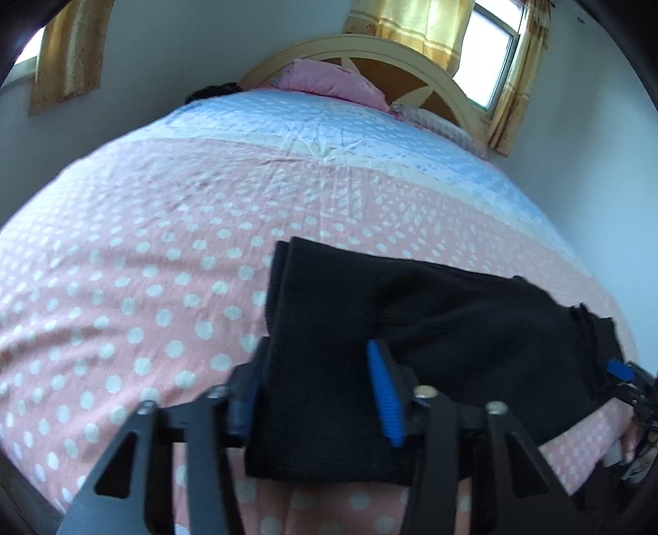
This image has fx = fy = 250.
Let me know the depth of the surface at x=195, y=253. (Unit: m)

It's about 0.146 metres away.

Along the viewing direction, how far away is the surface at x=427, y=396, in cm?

I'd say 7.6 centimetres.

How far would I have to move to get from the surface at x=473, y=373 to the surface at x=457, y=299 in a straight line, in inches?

Roughly 2.1 inches.

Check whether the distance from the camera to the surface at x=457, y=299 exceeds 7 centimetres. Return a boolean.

true

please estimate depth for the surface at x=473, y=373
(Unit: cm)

It's 12.2 centimetres away.

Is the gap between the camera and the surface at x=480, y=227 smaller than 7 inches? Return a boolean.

false

